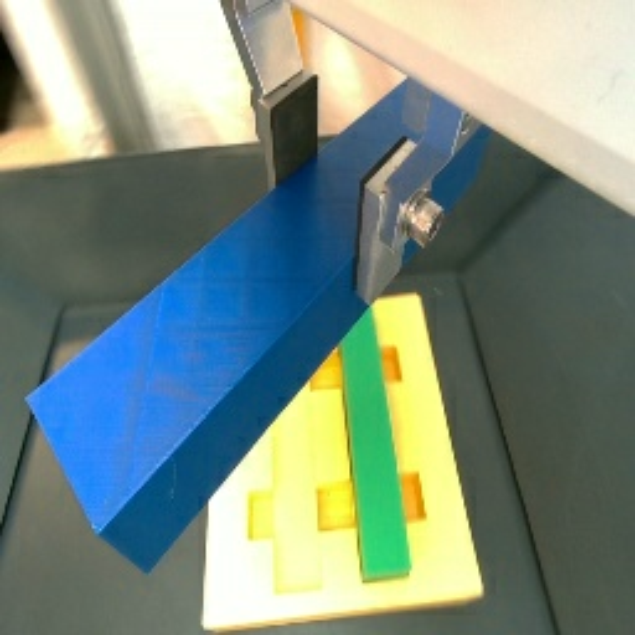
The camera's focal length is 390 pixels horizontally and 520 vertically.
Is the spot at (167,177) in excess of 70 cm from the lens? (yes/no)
no
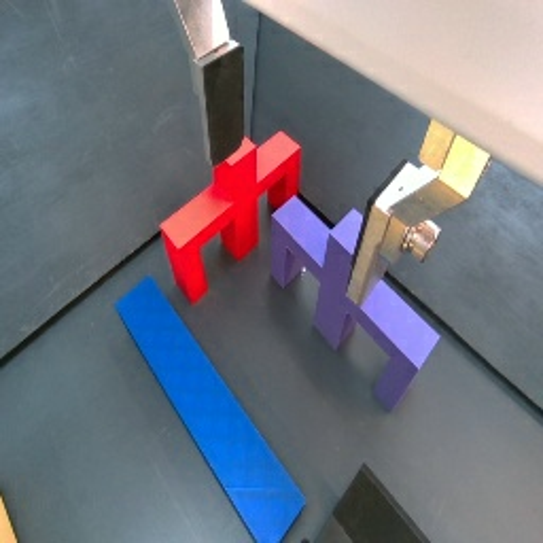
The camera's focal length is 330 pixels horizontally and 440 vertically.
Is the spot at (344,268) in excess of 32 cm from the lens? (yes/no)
no
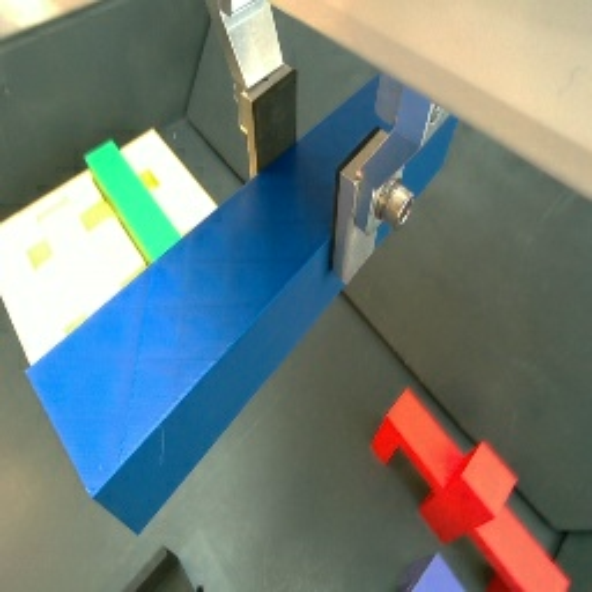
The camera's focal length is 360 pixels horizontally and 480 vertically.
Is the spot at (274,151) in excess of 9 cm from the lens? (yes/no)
yes
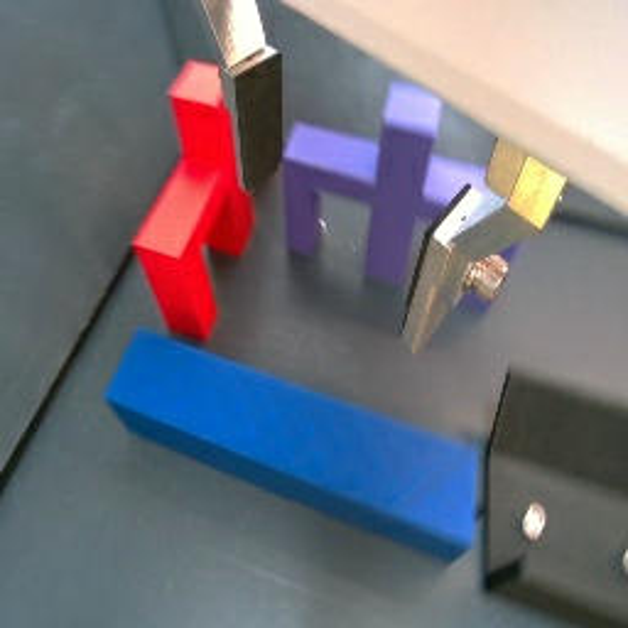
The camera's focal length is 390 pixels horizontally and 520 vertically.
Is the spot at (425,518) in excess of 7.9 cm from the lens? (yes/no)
yes
